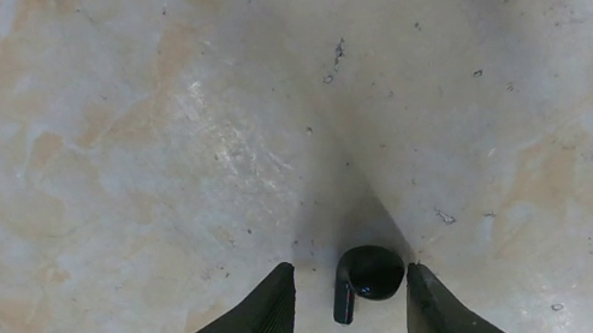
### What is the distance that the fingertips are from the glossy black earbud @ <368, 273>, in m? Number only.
0.005

